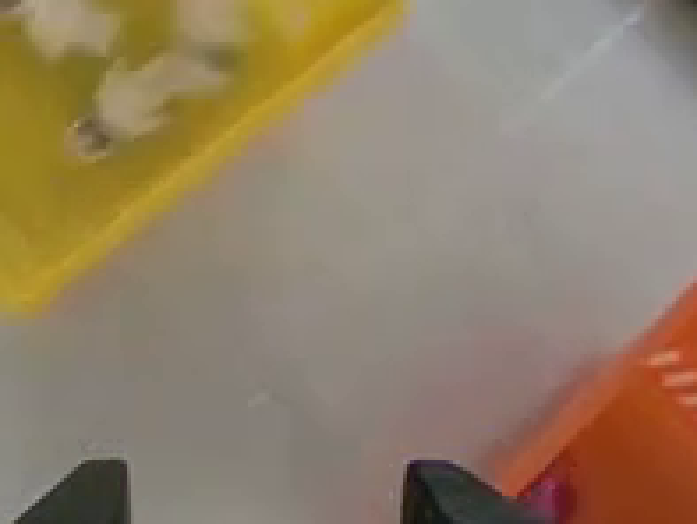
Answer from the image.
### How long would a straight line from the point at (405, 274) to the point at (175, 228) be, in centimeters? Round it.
6 cm

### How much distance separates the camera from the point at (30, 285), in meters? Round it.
0.23 m

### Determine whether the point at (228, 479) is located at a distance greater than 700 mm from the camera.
no

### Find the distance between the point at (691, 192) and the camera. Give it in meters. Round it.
0.32 m

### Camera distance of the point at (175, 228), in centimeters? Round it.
29 cm

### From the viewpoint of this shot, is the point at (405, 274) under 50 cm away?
yes

